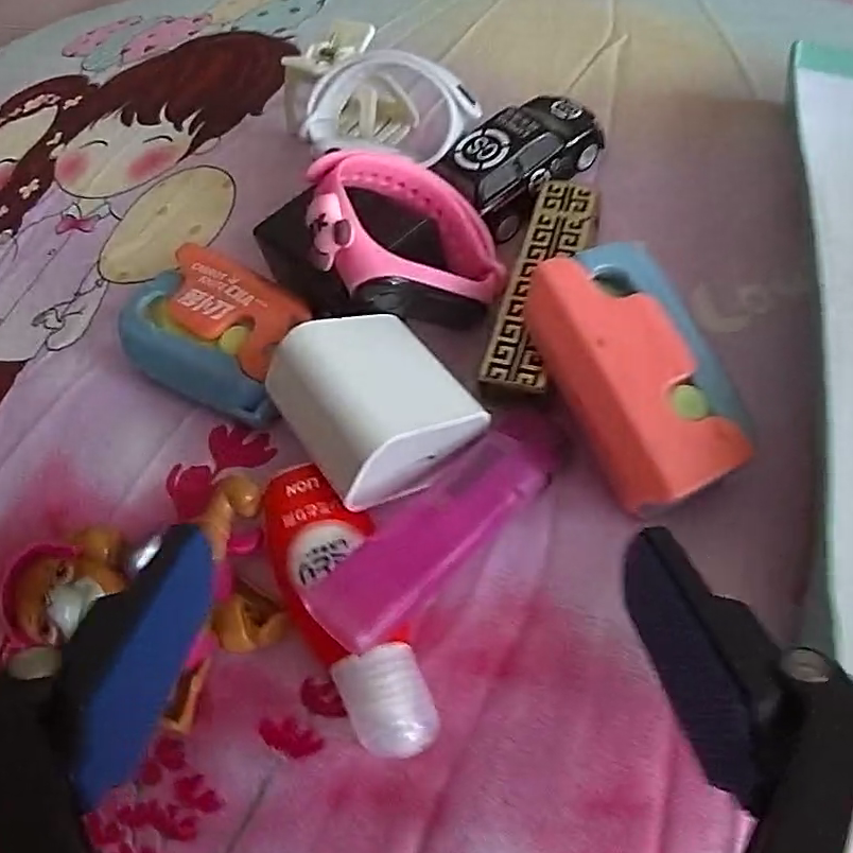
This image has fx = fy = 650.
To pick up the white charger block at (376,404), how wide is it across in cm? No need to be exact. 5 cm.
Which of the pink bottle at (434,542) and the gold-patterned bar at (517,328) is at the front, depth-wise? The pink bottle.
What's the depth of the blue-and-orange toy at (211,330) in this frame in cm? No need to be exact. 19 cm.
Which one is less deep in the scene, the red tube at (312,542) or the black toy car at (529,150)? The red tube.
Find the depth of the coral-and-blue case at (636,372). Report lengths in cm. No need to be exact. 15 cm.
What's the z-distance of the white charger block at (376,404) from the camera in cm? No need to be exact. 15 cm.
